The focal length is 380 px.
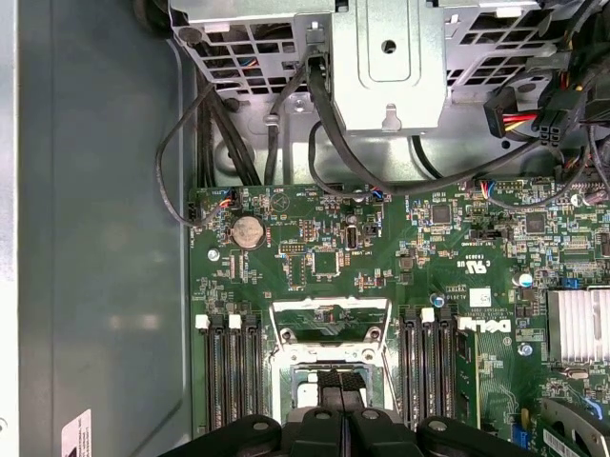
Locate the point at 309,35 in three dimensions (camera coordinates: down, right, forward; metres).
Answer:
(-0.096, 0.002, 0.181)

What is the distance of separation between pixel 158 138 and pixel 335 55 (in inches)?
4.32

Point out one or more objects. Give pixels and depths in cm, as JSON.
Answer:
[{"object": "thin silver cpu cover", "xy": [331, 307], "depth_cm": 24.0}]

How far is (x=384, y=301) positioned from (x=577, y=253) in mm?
123

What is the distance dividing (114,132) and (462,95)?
0.22 metres

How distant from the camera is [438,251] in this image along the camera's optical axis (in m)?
0.24

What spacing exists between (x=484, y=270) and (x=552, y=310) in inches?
1.78

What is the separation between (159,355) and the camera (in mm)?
205

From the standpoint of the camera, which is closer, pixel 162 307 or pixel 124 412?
pixel 124 412

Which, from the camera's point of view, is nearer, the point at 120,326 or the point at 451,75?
the point at 120,326

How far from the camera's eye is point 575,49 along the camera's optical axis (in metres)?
0.16

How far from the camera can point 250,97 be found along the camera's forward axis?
10.09 inches

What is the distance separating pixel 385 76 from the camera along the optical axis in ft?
0.52

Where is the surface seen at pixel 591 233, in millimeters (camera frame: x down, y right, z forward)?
(0, 178, 232)

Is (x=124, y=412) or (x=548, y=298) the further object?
(x=548, y=298)

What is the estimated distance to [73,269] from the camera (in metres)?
0.14

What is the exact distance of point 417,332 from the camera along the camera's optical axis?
232mm

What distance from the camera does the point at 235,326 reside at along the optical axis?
0.744ft
